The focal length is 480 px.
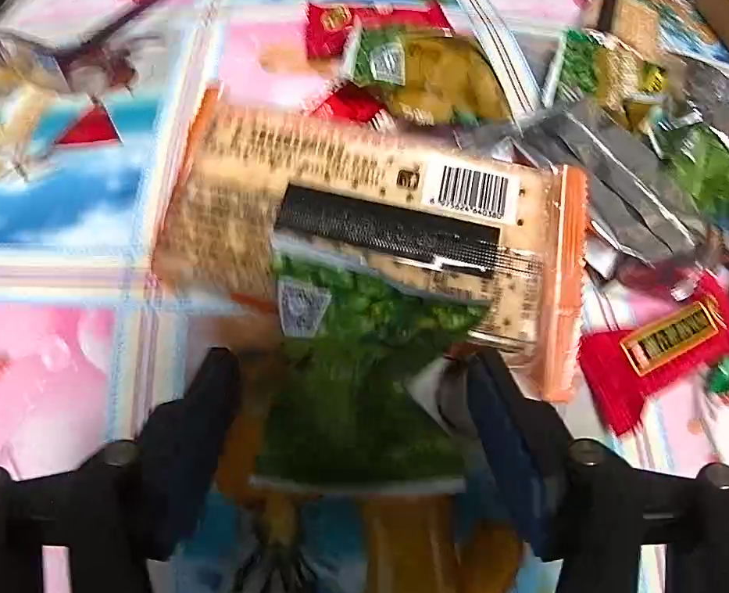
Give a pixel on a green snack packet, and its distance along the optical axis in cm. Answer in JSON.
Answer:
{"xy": [355, 392], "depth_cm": 12.1}

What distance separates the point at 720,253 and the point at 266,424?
0.608 feet

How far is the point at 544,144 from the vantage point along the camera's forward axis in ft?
0.510

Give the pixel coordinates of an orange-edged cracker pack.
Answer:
[378, 205]

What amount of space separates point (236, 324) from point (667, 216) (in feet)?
0.486

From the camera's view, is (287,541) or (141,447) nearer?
(141,447)

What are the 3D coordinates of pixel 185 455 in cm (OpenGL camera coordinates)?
(-3.2, -3.0, -8.1)

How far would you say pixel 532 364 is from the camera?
11.3cm

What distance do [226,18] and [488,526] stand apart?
0.240 meters

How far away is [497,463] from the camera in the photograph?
0.096 meters

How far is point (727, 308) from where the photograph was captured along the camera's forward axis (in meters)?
0.149

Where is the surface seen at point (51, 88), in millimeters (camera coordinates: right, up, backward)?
(-144, 90, -171)

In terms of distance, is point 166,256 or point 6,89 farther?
point 6,89

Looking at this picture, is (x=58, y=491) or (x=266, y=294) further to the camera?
(x=266, y=294)

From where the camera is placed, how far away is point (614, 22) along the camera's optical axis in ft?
0.686

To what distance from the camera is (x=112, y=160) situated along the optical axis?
15.7 centimetres

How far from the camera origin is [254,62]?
18.9cm

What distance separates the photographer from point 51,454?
11.0 centimetres

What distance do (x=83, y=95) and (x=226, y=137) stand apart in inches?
4.02
